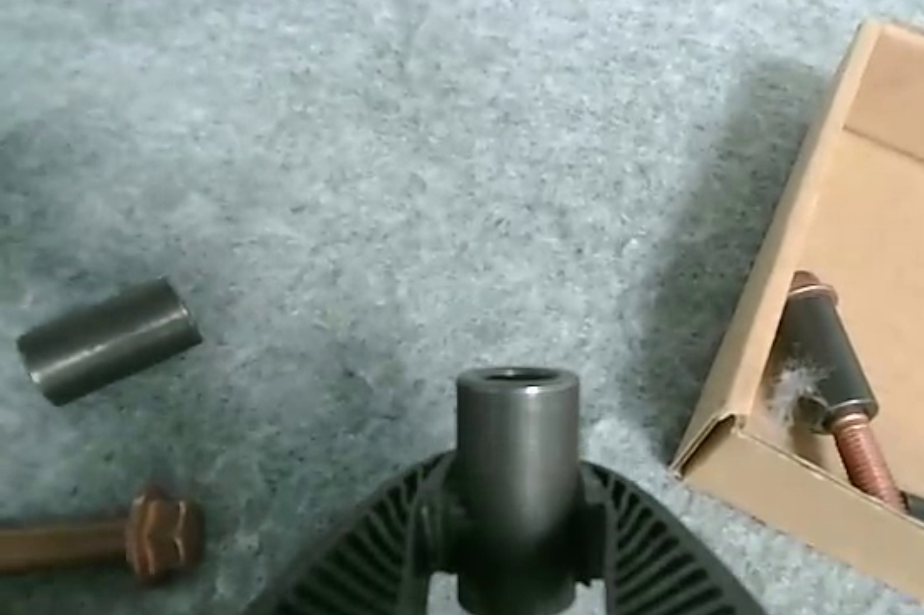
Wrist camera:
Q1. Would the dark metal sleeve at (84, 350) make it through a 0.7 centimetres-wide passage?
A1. No.

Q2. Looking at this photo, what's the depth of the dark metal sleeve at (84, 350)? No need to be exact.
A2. 17 centimetres.

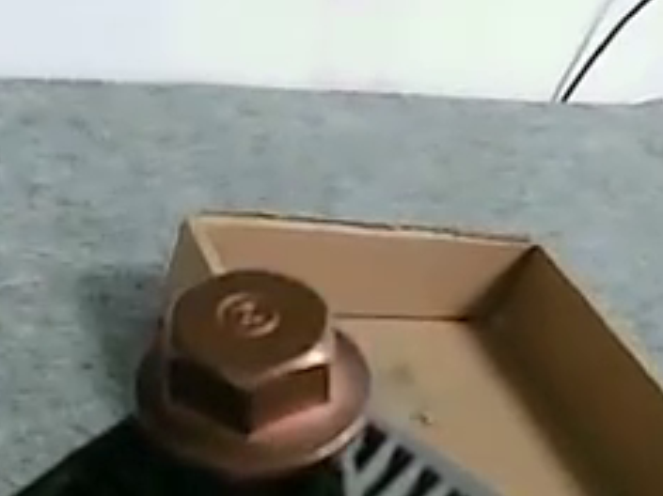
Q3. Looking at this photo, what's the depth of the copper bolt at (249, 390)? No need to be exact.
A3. 11 centimetres.

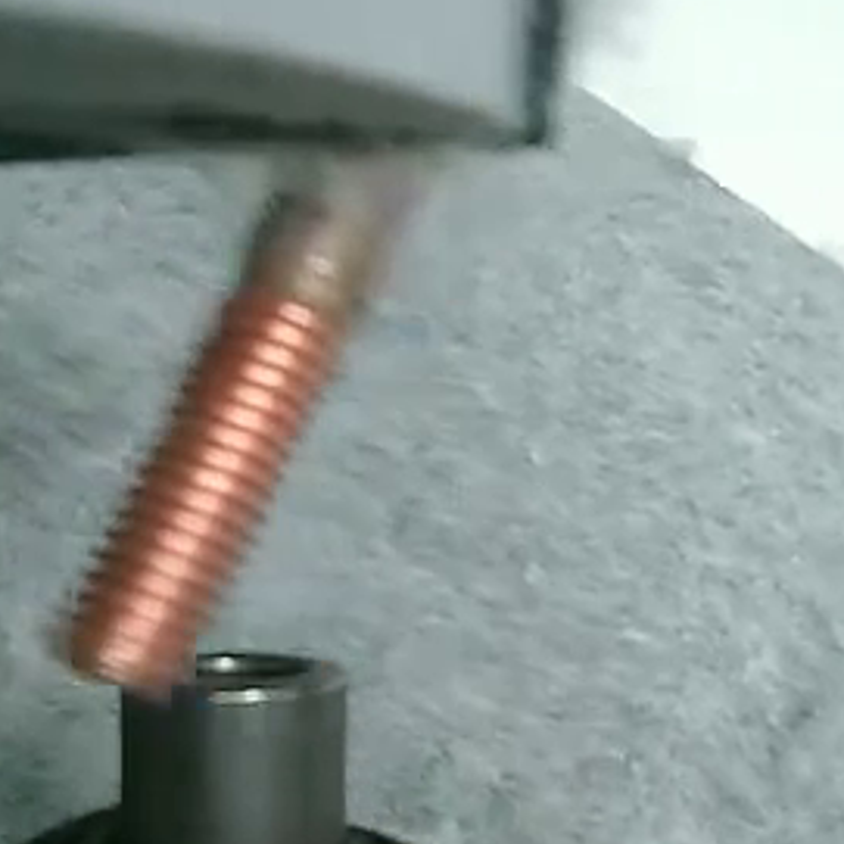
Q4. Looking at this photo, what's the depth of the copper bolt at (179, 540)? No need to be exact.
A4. 9 centimetres.

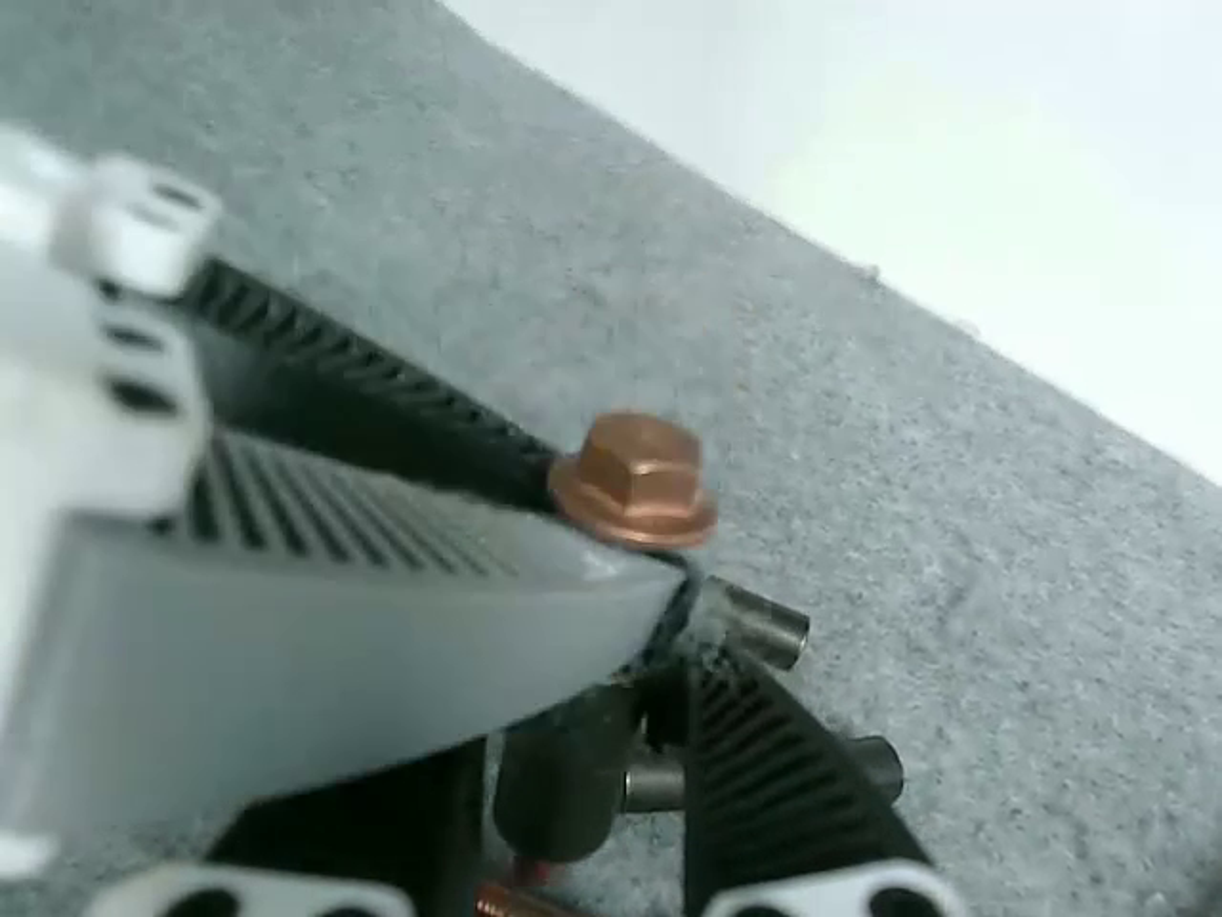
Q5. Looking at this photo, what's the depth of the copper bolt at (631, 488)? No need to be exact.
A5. 11 centimetres.

